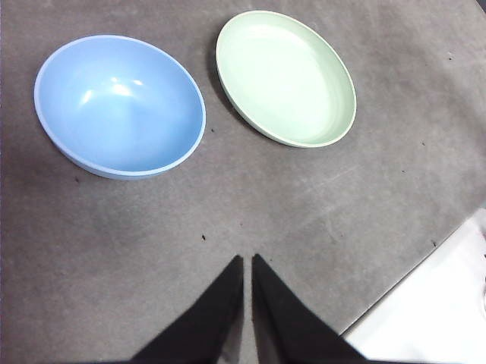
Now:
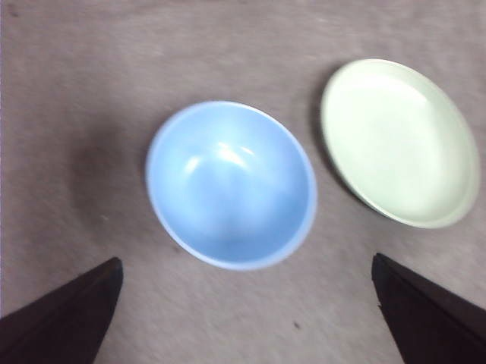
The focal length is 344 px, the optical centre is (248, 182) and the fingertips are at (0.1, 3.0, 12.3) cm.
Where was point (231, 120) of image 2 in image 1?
[121, 54]
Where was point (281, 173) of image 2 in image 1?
[175, 103]
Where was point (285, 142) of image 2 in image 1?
[176, 72]
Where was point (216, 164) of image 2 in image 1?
[109, 97]
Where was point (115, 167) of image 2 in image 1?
[7, 107]
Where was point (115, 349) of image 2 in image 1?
[19, 270]
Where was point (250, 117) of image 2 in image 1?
[140, 51]
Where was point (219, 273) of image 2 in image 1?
[123, 198]
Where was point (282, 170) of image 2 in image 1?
[176, 100]
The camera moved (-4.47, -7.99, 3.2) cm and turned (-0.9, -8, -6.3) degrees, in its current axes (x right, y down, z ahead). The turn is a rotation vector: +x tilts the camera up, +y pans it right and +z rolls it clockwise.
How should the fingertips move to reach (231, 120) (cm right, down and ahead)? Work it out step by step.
Match in image 1: (121, 54)
Lens distortion: small
Corrected for the turn = (121, 54) rotated by (0.9, 8, 6.3) degrees = (187, 43)
Parallax in y = 43 - 120 = -77 px
Pixels from centre = 43 - 182 = -139 px
Depth = (focal length * move down - pixels from centre * move ahead) / parallax = (344 * (-7.99) - (-139) * 3.2) / (-77) = (-2748.56 - (-444.8)) / (-77) = -2303.76 / (-77) = 29.9 cm
Right of the camera = (x - centre x) * depth / focal length = (231 - 248) * 29.9 / 344 = -1.5 cm
Down from the camera = (y - centre y) * depth / focal length = (120 - 182) * 29.9 / 344 = -5.4 cm
Offset = (right, down, depth) - fingertips = (-1.5, -5.4, 29.9) - (0.1, 3.0, 12.3) = (-1.6, -8.4, 17.6) cm
Between the fingers? no
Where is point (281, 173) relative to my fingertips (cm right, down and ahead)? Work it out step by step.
Match in image 1: (175, 103)
Lens distortion: small
Corrected for the turn = (175, 103) rotated by (0.9, 8, 6.3) degrees = (233, 94)
Parallax in y = 94 - 173 = -79 px
Pixels from centre = 94 - 182 = -88 px
Depth = (focal length * move down - pixels from centre * move ahead) / parallax = (344 * (-7.99) - (-88) * 3.2) / (-79) = (-2748.56 - (-281.6)) / (-79) = -2466.96 / (-79) = 31.2 cm
Right of the camera = (x - centre x) * depth / focal length = (281 - 248) * 31.2 / 344 = 3.0 cm
Down from the camera = (y - centre y) * depth / focal length = (173 - 182) * 31.2 / 344 = -0.8 cm
Offset = (right, down, depth) - fingertips = (3.0, -0.8, 31.2) - (0.1, 3.0, 12.3) = (2.9, -3.8, 18.9) cm
Between the fingers? no
